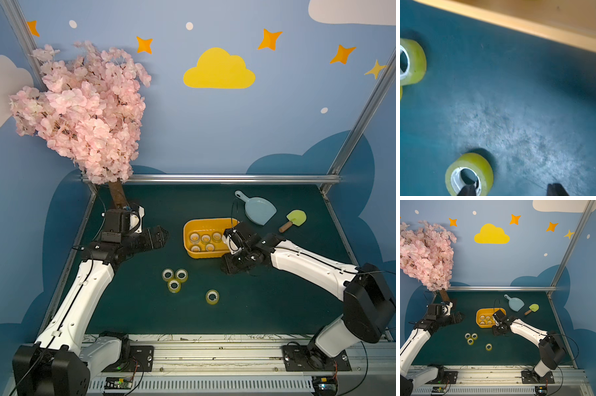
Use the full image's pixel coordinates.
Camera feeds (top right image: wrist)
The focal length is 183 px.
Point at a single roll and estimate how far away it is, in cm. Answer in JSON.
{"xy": [471, 165], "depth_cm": 18.8}
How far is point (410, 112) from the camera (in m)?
0.224
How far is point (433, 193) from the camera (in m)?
0.229
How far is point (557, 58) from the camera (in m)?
0.167
